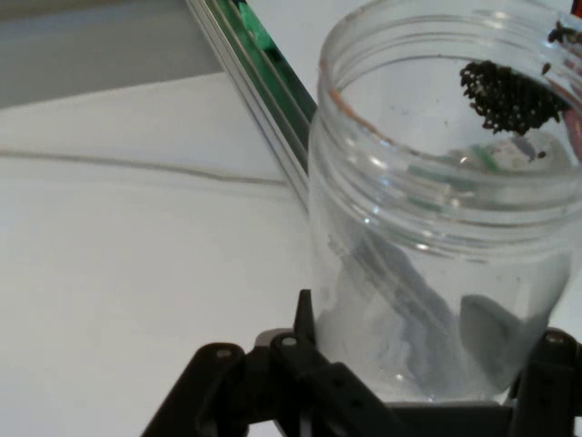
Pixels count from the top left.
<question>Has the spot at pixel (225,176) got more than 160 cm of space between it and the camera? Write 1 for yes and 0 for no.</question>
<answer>0</answer>
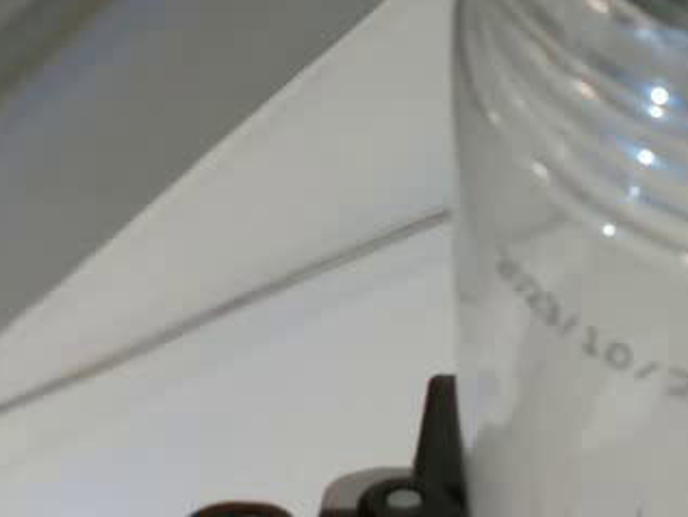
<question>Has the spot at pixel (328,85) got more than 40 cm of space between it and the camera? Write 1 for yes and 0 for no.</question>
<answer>1</answer>
